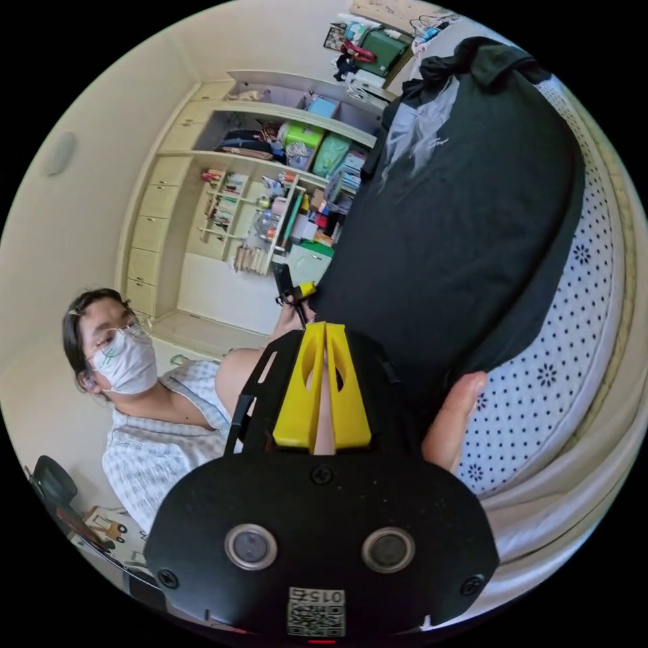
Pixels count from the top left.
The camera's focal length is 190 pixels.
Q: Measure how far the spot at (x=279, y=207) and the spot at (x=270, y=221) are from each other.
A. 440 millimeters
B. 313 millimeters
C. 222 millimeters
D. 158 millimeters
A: C
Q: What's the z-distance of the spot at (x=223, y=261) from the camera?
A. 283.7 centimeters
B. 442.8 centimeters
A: A
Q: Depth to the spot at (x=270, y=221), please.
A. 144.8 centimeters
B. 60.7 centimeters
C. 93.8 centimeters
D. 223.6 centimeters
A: D
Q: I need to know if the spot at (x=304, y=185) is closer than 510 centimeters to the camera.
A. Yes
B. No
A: A
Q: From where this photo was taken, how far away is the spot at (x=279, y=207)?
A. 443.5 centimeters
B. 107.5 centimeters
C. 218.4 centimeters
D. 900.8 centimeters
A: C
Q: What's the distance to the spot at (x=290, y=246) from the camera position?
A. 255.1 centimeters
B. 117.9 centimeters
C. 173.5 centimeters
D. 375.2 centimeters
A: A
